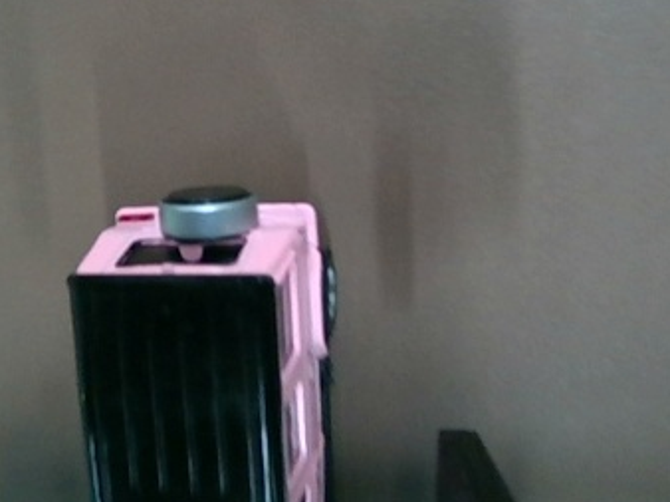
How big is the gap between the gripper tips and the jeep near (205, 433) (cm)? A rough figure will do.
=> About 2 centimetres
